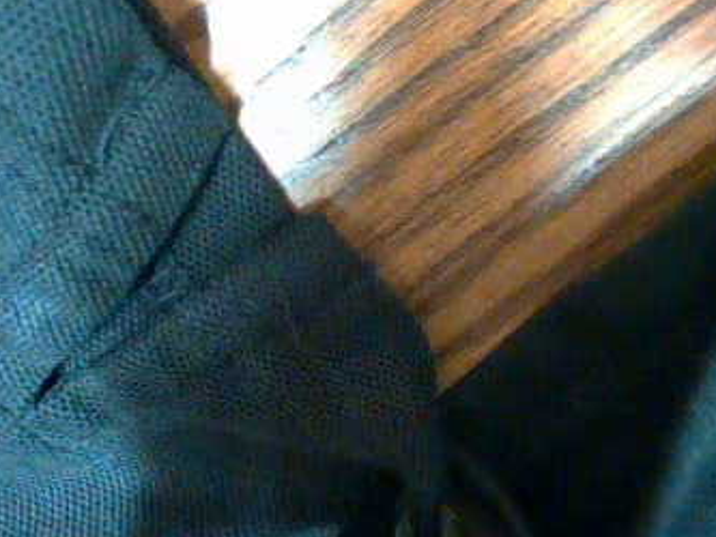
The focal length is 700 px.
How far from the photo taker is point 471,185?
0.082 metres

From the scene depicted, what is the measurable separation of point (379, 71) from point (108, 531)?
6.9cm

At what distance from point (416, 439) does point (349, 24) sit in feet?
0.164

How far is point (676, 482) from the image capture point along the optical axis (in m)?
0.087

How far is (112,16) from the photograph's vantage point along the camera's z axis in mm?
75

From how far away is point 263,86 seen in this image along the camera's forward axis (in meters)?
0.080

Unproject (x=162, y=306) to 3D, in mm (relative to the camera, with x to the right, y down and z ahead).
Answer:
(-23, 4, 85)

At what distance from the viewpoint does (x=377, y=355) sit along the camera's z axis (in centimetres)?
8.7

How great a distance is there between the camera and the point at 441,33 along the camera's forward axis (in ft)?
0.249

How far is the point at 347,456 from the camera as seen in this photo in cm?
9.0

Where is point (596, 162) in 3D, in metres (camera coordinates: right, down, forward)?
(0.028, -0.013, 0.080)

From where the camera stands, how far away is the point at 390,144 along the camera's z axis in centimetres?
8.1

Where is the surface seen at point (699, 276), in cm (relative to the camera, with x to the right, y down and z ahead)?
(4.2, 0.1, 8.2)

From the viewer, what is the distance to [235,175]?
82 mm

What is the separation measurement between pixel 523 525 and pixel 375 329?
0.114 ft

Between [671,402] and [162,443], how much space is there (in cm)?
6.5
